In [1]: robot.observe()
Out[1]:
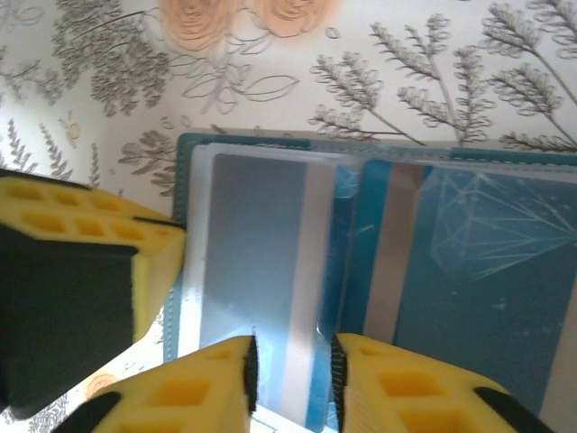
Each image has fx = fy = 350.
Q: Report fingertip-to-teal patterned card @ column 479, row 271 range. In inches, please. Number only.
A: 2.0
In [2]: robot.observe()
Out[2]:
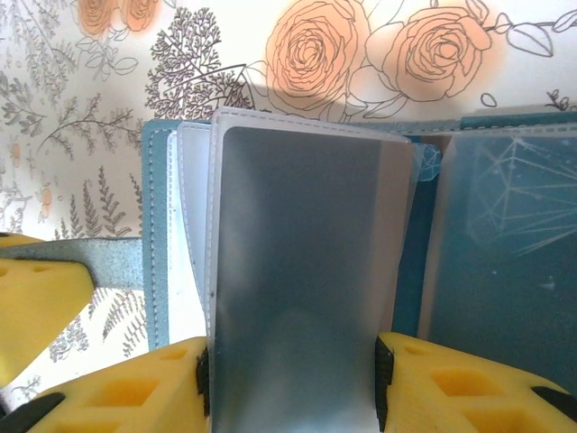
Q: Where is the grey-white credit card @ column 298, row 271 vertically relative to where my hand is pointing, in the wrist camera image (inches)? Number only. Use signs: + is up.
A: 1.0
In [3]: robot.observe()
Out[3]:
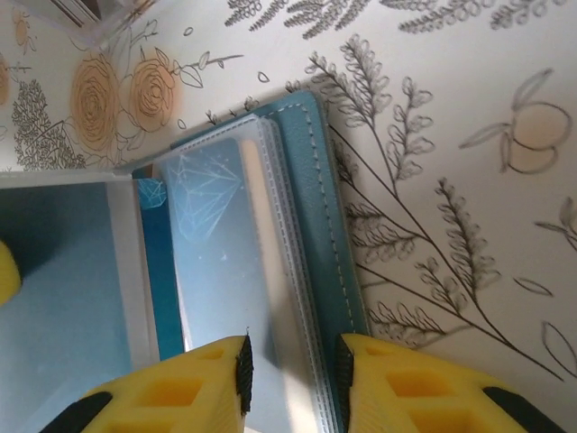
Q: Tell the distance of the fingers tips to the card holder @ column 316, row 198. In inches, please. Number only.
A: 1.6
